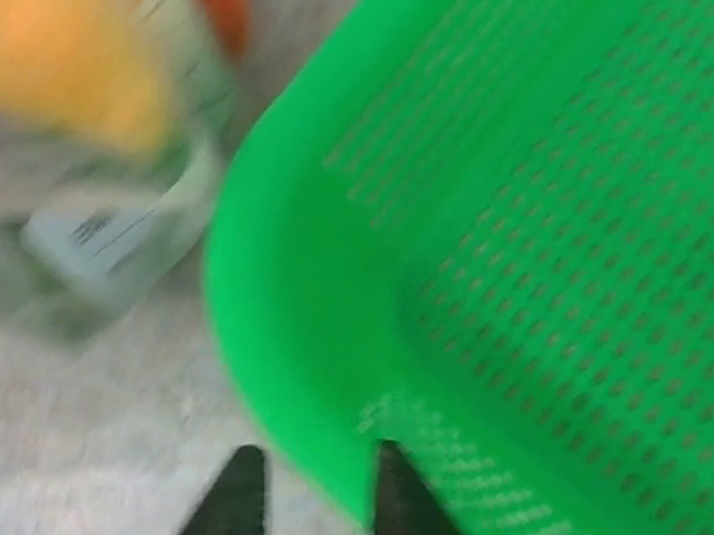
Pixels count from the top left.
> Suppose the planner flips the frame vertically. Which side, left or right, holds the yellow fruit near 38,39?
left
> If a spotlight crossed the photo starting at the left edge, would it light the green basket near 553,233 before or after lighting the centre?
after
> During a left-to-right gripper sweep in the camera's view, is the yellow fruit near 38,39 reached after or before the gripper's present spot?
before
